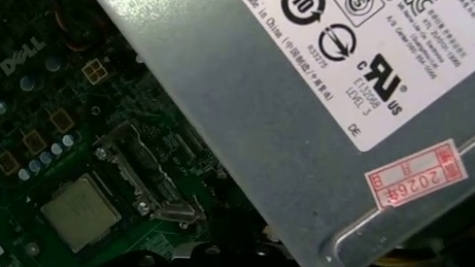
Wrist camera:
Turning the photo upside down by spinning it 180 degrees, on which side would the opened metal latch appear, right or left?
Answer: right
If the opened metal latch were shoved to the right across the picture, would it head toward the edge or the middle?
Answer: the middle
